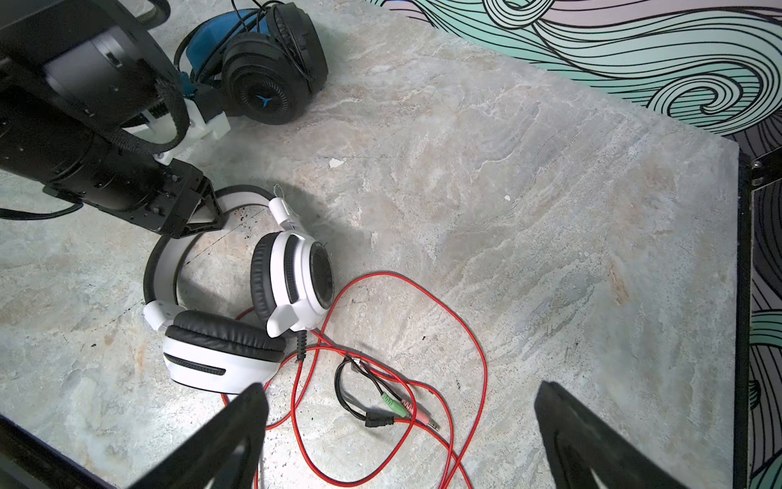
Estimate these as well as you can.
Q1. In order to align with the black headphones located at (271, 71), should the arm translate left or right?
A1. Left.

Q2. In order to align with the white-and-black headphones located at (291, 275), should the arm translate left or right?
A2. Left.

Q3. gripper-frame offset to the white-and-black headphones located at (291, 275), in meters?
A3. Left: 0.097 meters, down: 0.051 meters, forward: 0.147 meters.

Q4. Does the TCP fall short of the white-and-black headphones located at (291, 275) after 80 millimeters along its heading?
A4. Yes.

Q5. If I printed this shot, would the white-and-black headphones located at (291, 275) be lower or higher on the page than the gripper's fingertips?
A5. Higher.

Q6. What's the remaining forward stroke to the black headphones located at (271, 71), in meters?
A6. 0.321 meters.

